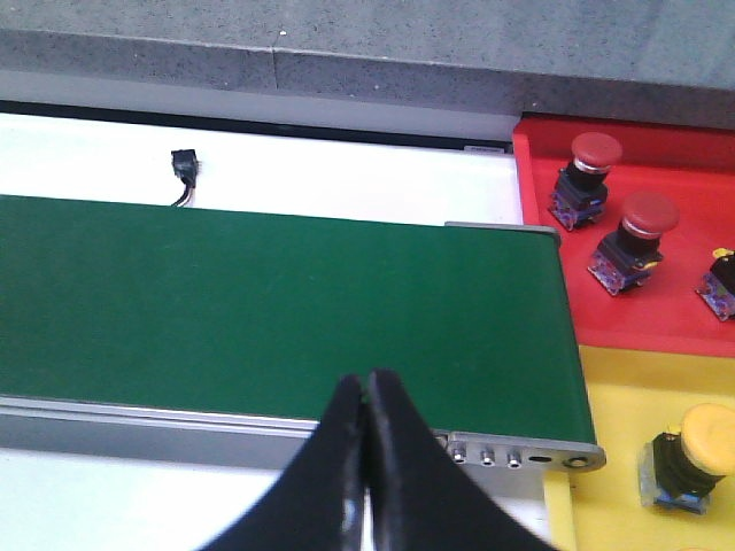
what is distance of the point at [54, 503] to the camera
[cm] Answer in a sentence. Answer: The distance from the camera to the point at [54, 503] is 32.9 cm.
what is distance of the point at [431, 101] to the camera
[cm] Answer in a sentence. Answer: The distance from the camera to the point at [431, 101] is 50.2 cm.
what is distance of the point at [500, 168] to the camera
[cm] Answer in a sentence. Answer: The distance from the camera to the point at [500, 168] is 53.6 cm.
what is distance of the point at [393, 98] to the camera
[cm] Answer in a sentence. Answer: The distance from the camera to the point at [393, 98] is 50.4 cm.
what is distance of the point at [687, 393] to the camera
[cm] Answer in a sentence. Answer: The distance from the camera to the point at [687, 393] is 38.2 cm.
